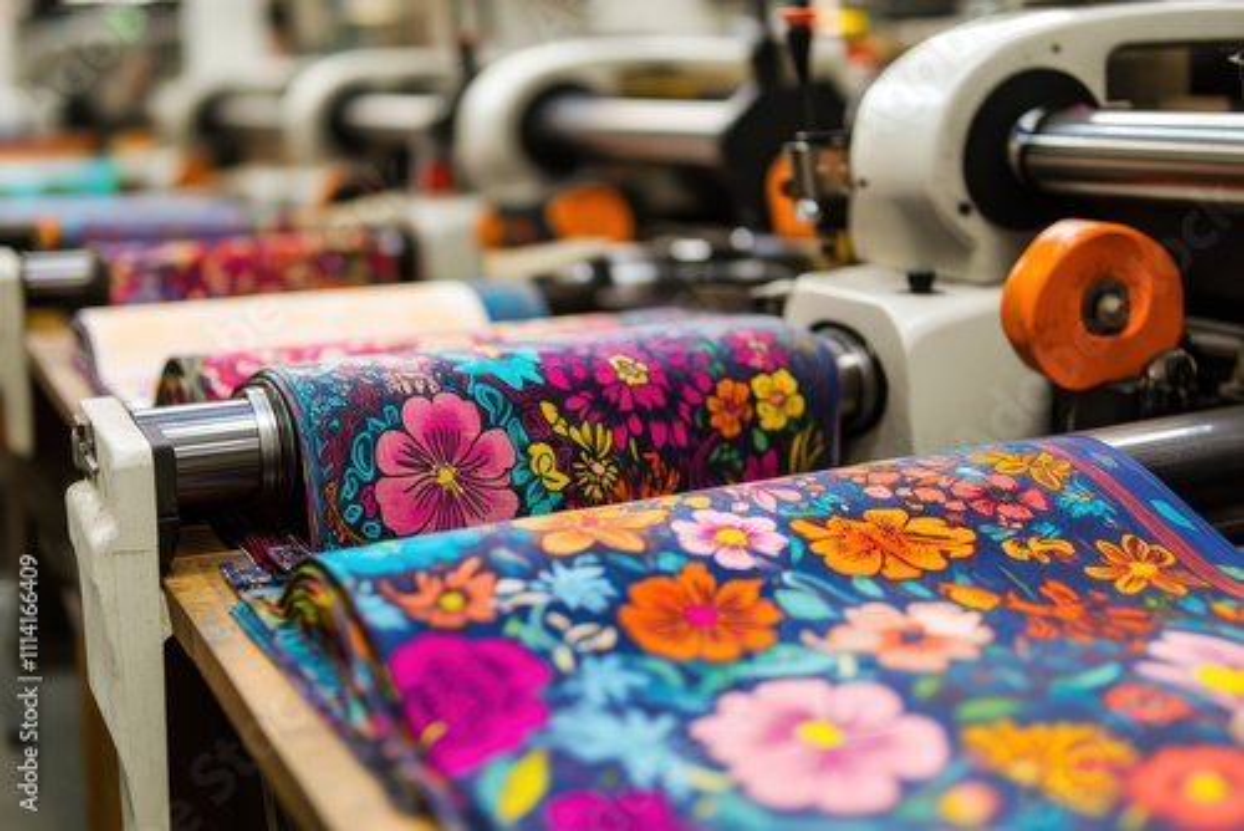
Give me the range from the camera to the metal roller at (269, 444). No need to be exact.
The depth is 158 cm.
Looking at this photo, is the spot at (879, 595) farther from the camera than the fabric roll on roller at (553, 421)? (yes/no)
No.
Say the depth of the spot at (374, 590). No need to be exact.
131 cm from the camera.
camera to the orange handwheel at (1093, 302) distance pls
No need to be exact.
167 cm.
